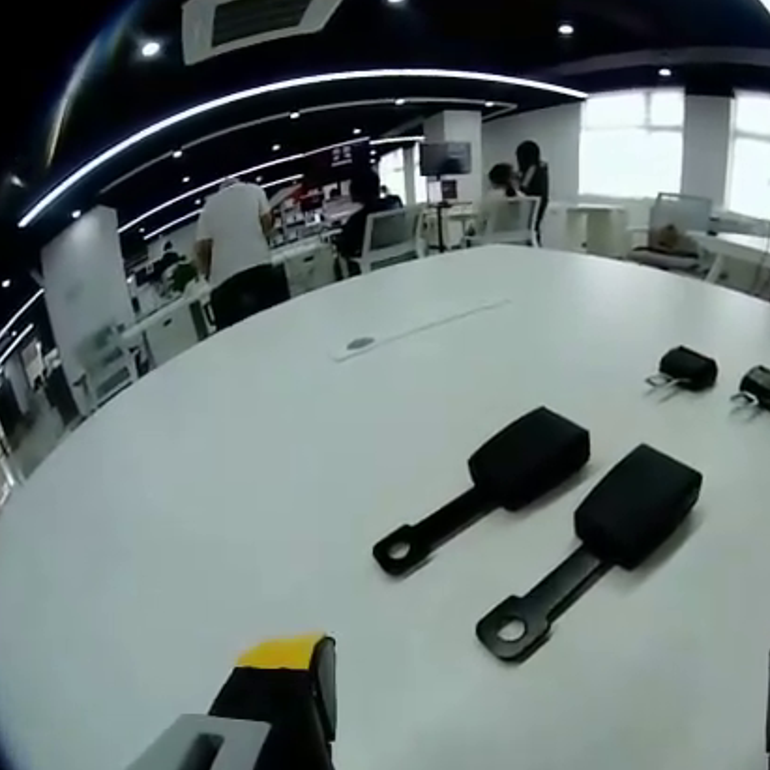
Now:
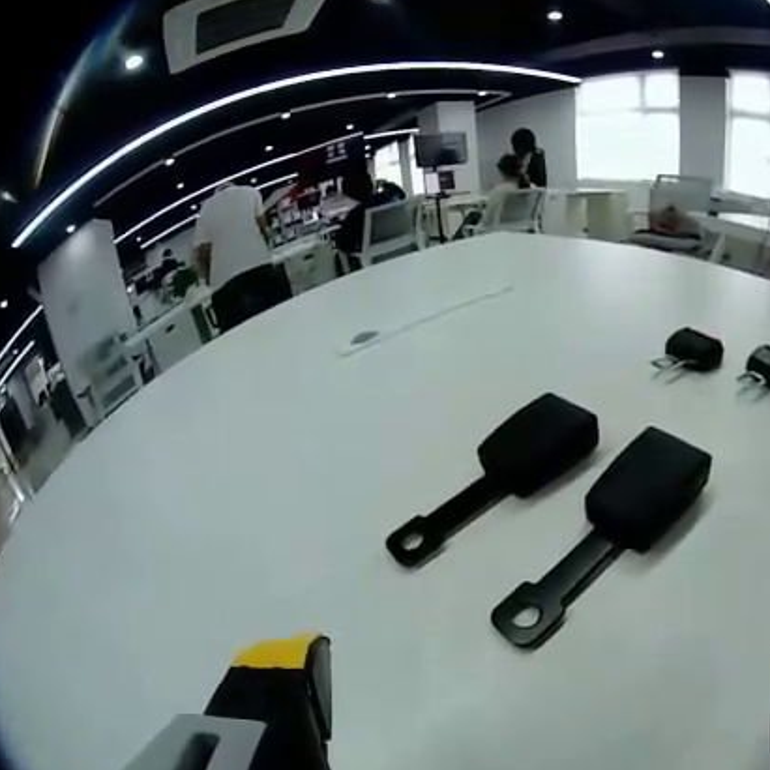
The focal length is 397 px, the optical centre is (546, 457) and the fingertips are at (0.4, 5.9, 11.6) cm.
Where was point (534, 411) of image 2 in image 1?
[527, 424]
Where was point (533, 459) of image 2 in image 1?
[523, 473]
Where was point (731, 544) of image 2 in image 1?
[720, 562]
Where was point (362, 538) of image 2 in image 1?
[350, 545]
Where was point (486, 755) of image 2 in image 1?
[469, 763]
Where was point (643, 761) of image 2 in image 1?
out of view
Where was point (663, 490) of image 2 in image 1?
[652, 508]
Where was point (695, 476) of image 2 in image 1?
[686, 495]
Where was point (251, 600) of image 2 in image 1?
[240, 601]
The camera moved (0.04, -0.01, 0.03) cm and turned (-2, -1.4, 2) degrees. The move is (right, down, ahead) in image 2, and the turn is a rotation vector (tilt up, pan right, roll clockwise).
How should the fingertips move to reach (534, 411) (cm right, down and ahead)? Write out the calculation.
Same point in image 1: (527, 424)
Lens distortion: small
Without the rotation = (527, 424) rotated by (2, 1.4, -2) degrees = (535, 411)
Shift in x = 535 − 534 = 1 px, too small to triangulate
Depth by eye ≈ 26.0 cm
Right of the camera = (x − centre x) × depth ÷ focal length = (534 − 546) × 26.0 ÷ 397 = -0.8 cm
Down from the camera = (y − centre y) × depth ÷ focal length = (411 − 457) × 26.0 ÷ 397 = -3.0 cm
From the fingertips = (right, down, depth) − fingertips = (-0.8, -3.0, 26.0) − (0.4, 5.9, 11.6) = (-1.2, -8.9, 14.4) cm
Between the fingers? no
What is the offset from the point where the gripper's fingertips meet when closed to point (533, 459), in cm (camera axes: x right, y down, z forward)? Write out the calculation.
Same point in image 1: (523, 473)
Lens distortion: small
Without the rotation = (523, 473) rotated by (2, 1.4, -2) degrees = (533, 460)
Shift in y = 460 − 459 = 1 px, too small to triangulate
Depth by eye ≈ 24.0 cm
Right of the camera = (x − centre x) × depth ÷ focal length = (533 − 546) × 24.0 ÷ 397 = -0.8 cm
Down from the camera = (y − centre y) × depth ÷ focal length = (459 − 457) × 24.0 ÷ 397 = 0.1 cm
From the fingertips = (right, down, depth) − fingertips = (-0.8, 0.1, 24.0) − (0.4, 5.9, 11.6) = (-1.2, -5.8, 12.4) cm
Between the fingers? no
